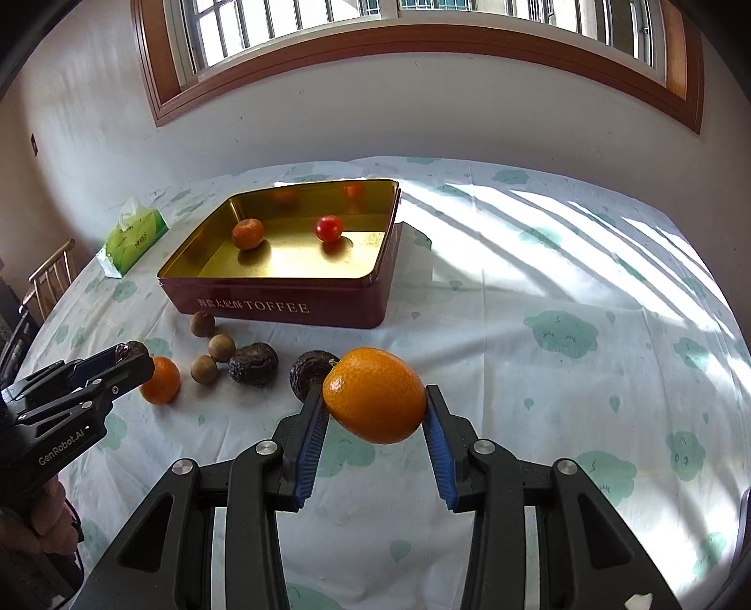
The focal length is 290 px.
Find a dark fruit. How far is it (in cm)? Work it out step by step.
Pixel: (314, 365)
Endpoints: (293, 391), (325, 350)
Span in the image = √((325 − 293)² + (391 − 350)²) = 52 px
True span ≈ 3.4 cm
Depth = focal length × true span ÷ span in the image = 290 × 3.4 ÷ 52 = 19.0 cm
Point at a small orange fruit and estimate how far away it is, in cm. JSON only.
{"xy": [249, 232], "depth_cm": 30.8}
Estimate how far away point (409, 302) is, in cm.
24.2
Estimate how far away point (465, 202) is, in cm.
35.2
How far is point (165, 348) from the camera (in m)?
0.236
